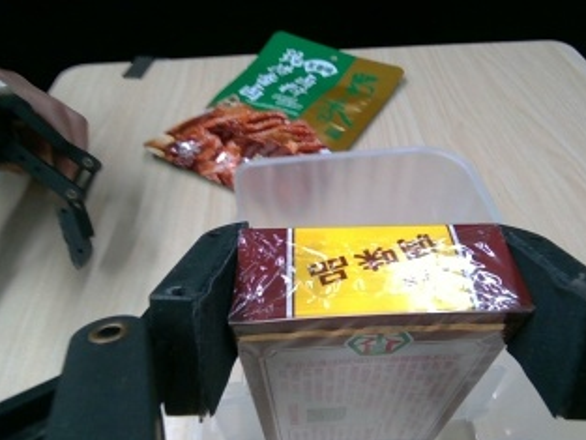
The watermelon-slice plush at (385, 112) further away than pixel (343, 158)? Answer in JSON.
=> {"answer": null}
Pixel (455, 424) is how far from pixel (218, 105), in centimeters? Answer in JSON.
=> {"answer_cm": 33.8}
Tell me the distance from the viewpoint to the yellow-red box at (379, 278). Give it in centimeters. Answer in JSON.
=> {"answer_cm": 8.0}
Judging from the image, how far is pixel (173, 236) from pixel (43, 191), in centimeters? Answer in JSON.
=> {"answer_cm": 13.0}
